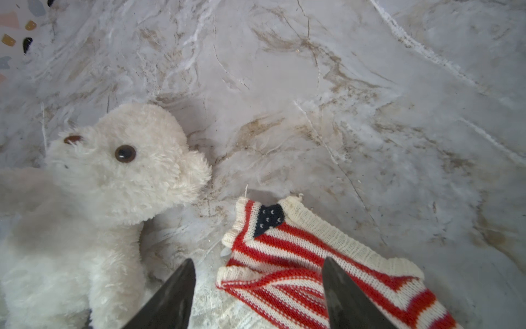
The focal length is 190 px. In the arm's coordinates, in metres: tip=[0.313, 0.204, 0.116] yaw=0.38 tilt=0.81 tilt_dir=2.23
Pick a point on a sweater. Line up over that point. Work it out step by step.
Sweater: at (299, 250)
Where the gripper would land: (283, 247)
Error right in the picture ≈ 0.014 m
Error up in the picture ≈ -0.002 m
Picture right, in the arm's axes = (cos(yaw), sin(yaw)) = (cos(0.38), sin(0.38)) = (0.929, 0.371)
Picture up, in the arm's axes = (-sin(yaw), cos(yaw)) = (-0.371, 0.929)
Move = error right × picture right + error up × picture up = 0.014 × (0.929, 0.371) + (-0.002) × (-0.371, 0.929) = (0.014, 0.003) m
Target = tip + move = (0.313, 0.204) + (0.014, 0.003) = (0.327, 0.207) m
Distance to move = √(0.014² + 0.003²) = 0.014 m
Lined up before moving (within 0.02 m)? 0.014 < 0.02, so yes
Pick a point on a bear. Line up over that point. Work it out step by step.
Bear: at (99, 199)
Where the gripper would land: (283, 247)
Error right in the picture ≈ -0.155 m
Error up in the picture ≈ 0.041 m
Picture right, in the arm's axes = (cos(yaw), sin(yaw)) = (cos(0.38), sin(0.38)) = (0.929, 0.371)
Picture up, in the arm's axes = (-sin(yaw), cos(yaw)) = (-0.371, 0.929)
Move = error right × picture right + error up × picture up = -0.155 × (0.929, 0.371) + 0.041 × (-0.371, 0.929) = (-0.159, -0.019) m
Target = tip + move = (0.313, 0.204) + (-0.159, -0.019) = (0.154, 0.185) m
Distance to move = √((-0.159)² + (-0.019)²) = 0.160 m
Lined up before moving (within 0.02 m)? 0.160 ≥ 0.02, so no
